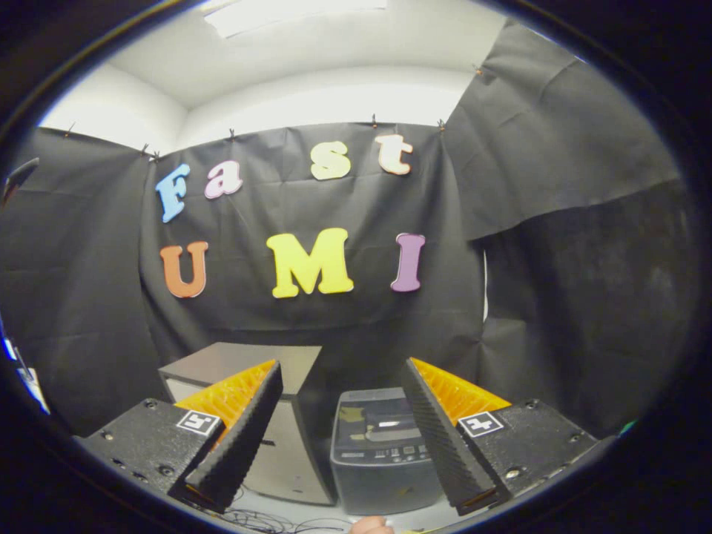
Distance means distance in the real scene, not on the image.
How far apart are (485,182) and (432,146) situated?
0.674ft

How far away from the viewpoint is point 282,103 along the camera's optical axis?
625mm

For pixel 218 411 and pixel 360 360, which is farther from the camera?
pixel 360 360

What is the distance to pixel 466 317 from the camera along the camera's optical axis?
1.992ft

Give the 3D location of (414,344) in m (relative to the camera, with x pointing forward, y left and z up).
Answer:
(0.624, -0.164, -0.248)

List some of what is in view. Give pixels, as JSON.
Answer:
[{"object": "small grey top-loading washing machine", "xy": [379, 452]}, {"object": "taller pale cabinet", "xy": [251, 359]}]

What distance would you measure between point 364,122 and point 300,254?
0.521 m

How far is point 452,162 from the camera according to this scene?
0.653 metres

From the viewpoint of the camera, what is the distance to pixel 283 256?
1.973 ft

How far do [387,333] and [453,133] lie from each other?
763 mm

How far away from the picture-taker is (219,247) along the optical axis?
599mm

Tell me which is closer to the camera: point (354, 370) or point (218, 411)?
point (218, 411)

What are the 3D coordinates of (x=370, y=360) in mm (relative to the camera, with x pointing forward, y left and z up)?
(618, -42, -299)

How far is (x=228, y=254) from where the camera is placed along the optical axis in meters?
0.598

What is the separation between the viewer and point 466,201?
63.0 centimetres

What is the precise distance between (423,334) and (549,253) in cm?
44.5

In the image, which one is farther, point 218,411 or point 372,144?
point 372,144

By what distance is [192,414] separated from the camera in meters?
0.059
